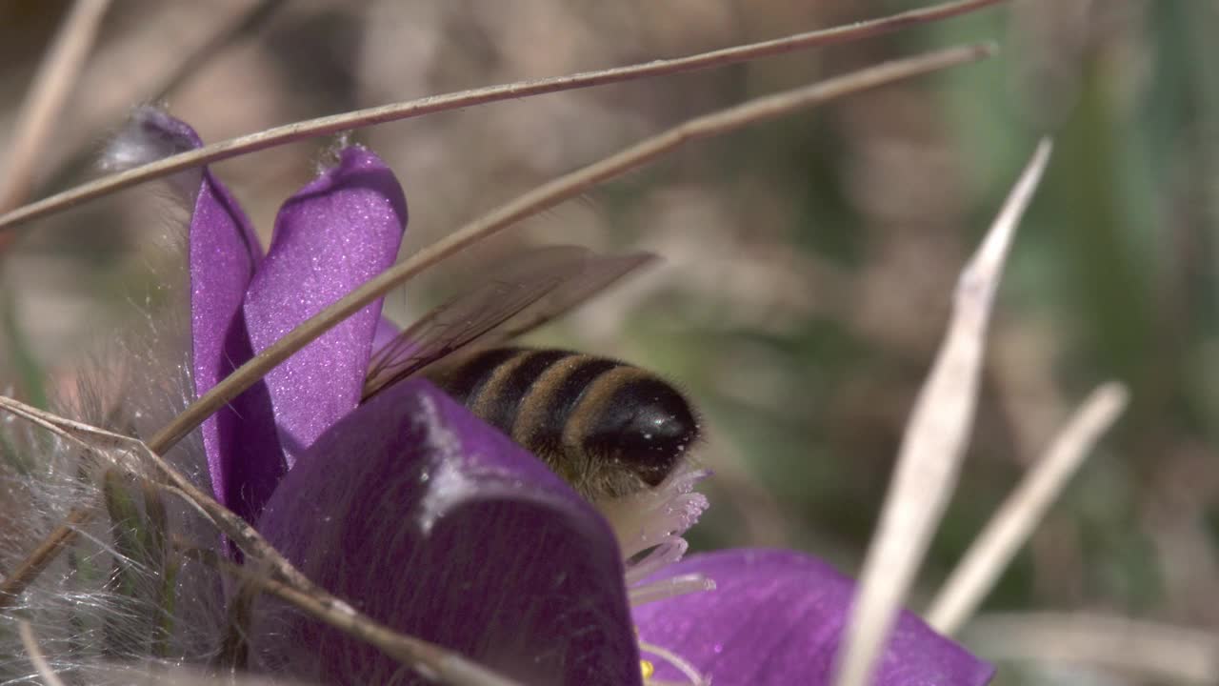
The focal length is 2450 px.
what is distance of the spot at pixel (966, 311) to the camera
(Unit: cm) approximately 5.0 cm
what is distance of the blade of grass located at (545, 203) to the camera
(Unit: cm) approximately 5.0 cm
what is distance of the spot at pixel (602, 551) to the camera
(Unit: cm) approximately 4.7 cm
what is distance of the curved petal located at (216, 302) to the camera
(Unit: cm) approximately 5.3 cm
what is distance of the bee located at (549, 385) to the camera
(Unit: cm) approximately 5.1 cm
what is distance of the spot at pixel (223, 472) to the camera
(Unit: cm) approximately 5.2 cm
